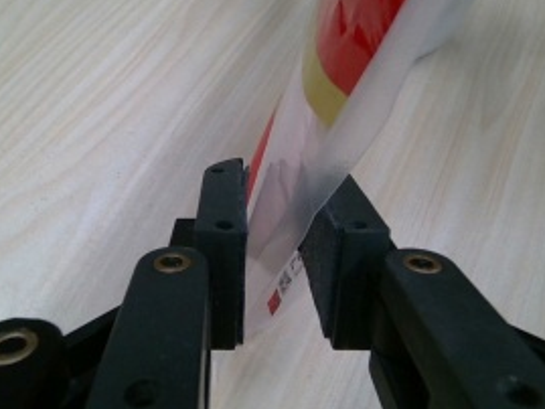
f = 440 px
From the camera's viewpoint, the closer of point (59, 272) and point (491, 7) is point (59, 272).
Measured from the camera, point (296, 197) is 9 cm away.
Point (491, 7) and point (154, 175) sit about 29 cm from each other.
By my estimate, point (398, 203) is 24 cm from the camera.
The vector from point (59, 272) to point (98, 215) has a length of 3 cm.
The distance from the camera to point (98, 215) is 21 cm.
The camera depth at point (531, 324) is 22 cm.
